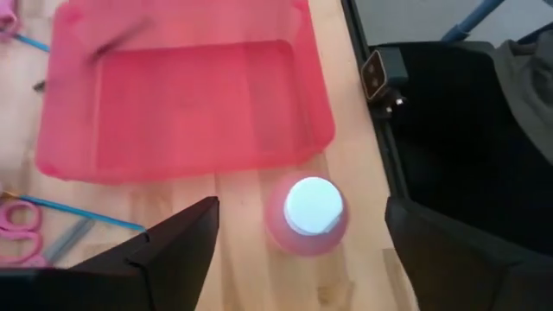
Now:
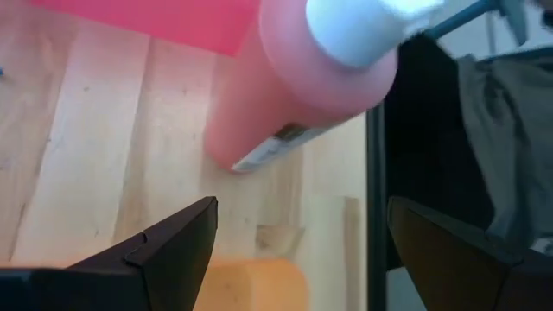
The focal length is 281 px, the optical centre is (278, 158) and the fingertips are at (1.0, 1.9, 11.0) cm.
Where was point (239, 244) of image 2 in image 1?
[307, 307]
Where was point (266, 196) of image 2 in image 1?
[318, 264]
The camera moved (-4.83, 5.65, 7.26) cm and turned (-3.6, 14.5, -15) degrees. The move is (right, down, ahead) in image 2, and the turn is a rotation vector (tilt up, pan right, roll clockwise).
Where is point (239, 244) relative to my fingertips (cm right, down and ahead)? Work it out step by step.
In image 1: (307, 307)
Lens distortion: small
Corrected for the turn = (307, 307) rotated by (3.6, -14.5, 15) degrees = (199, 281)
Parallax in x = 199 - 239 = -40 px
Pixels from centre = 199 - 278 = -79 px
Depth = (focal length * move right - pixels from centre * move ahead) / parallax = (281 * (-4.83) - (-79) * 7.26) / (-40) = (-1357.23 - (-573.54)) / (-40) = -783.69 / (-40) = 19.6 cm
Right of the camera = (x - centre x) * depth / focal length = (239 - 278) * 19.6 / 281 = -2.7 cm
Down from the camera = (y - centre y) * depth / focal length = (244 - 158) * 19.6 / 281 = 6.0 cm
From the fingertips = (right, down, depth) - fingertips = (-2.7, 6.0, 19.6) - (1.0, 1.9, 11.0) = (-3.7, 4.1, 8.6) cm
Would closing now pinch that exact spot? no
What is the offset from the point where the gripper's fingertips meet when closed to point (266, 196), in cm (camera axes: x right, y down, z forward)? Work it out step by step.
In image 1: (318, 264)
Lens distortion: small
Corrected for the turn = (318, 264) rotated by (3.6, -14.5, 15) degrees = (221, 243)
Parallax in y = 243 - 196 = 47 px
Pixels from centre = 243 - 158 = 85 px
Depth = (focal length * move down - pixels from centre * move ahead) / parallax = (281 * 5.65 - 85 * 7.26) / 47 = (1587.65 - 617.1) / 47 = 970.55 / 47 = 20.6 cm
Right of the camera = (x - centre x) * depth / focal length = (266 - 278) * 20.6 / 281 = -0.9 cm
Down from the camera = (y - centre y) * depth / focal length = (196 - 158) * 20.6 / 281 = 2.8 cm
From the fingertips = (right, down, depth) - fingertips = (-0.9, 2.8, 20.6) - (1.0, 1.9, 11.0) = (-1.9, 0.9, 9.6) cm
Would closing now pinch that exact spot? no
